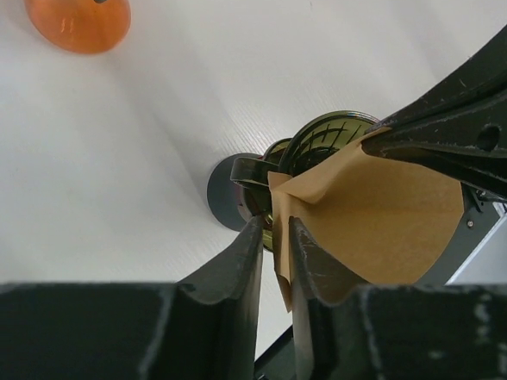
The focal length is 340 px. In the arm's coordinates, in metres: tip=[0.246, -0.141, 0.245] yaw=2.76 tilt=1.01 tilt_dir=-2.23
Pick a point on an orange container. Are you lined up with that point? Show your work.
Orange container: at (79, 9)
Going straight down, the gripper lands at: (192, 214)
Offset right in the image ~ -0.103 m
Offset up in the image ~ 0.169 m
Image right, in the arm's axes = (cos(yaw), sin(yaw)) = (cos(2.76), sin(2.76)) = (-0.928, 0.372)
Image up, in the arm's axes = (-sin(yaw), cos(yaw)) = (-0.372, -0.928)
Move = offset right * image right + offset up * image up = -0.103 * (-0.928, 0.372) + 0.169 * (-0.372, -0.928) = (0.033, -0.195) m
Target = tip + move = (0.246, -0.141) + (0.033, -0.195) = (0.279, -0.336) m
Distance to move = sqrt(0.033**2 + (-0.195)**2) = 0.198 m
Lined up (within 0.02 m)? 0.198 >= 0.02, so no
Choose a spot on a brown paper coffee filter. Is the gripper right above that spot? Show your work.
Brown paper coffee filter: at (384, 214)
Going straight down, the gripper lands at: (192, 214)
Offset right in the image ~ 0.071 m
Offset up in the image ~ 0.001 m
Image right, in the arm's axes = (cos(yaw), sin(yaw)) = (cos(2.76), sin(2.76)) = (-0.928, 0.372)
Image up, in the arm's axes = (-sin(yaw), cos(yaw)) = (-0.372, -0.928)
Move = offset right * image right + offset up * image up = 0.071 * (-0.928, 0.372) + 0.001 * (-0.372, -0.928) = (-0.066, 0.025) m
Target = tip + move = (0.246, -0.141) + (-0.066, 0.025) = (0.180, -0.116) m
Distance to move = sqrt((-0.066)**2 + 0.025**2) = 0.071 m
Lined up (within 0.02 m)? 0.071 >= 0.02, so no
